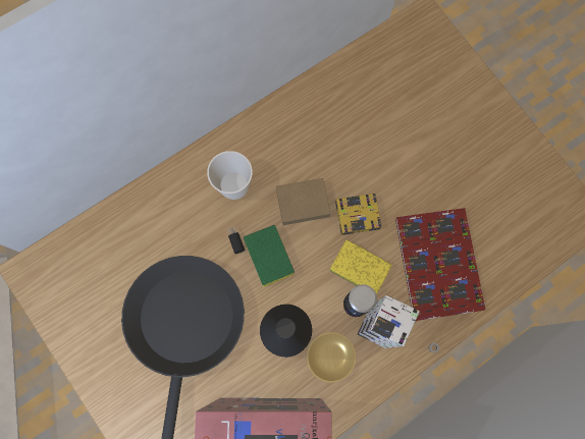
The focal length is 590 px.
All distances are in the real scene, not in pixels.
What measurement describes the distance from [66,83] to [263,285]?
52.1cm

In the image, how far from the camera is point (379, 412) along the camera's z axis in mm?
2002

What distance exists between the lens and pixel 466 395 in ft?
5.94

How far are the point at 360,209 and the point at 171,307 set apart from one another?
1.445 ft

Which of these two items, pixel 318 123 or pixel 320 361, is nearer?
pixel 320 361

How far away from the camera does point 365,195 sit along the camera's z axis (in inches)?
49.40

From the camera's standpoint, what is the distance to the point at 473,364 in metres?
2.04

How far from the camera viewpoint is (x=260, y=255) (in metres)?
1.22

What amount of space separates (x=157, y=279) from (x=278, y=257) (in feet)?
0.83

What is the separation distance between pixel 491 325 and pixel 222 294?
122.4cm

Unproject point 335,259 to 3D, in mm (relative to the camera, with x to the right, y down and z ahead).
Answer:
(90, 83, 1222)

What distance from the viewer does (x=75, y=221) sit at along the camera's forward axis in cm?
126.7

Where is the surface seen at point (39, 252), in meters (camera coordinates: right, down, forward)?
(-0.521, 0.068, 1.252)

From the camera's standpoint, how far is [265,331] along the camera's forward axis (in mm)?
967

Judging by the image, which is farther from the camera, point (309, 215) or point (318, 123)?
point (318, 123)

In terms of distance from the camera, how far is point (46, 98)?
3.429 feet
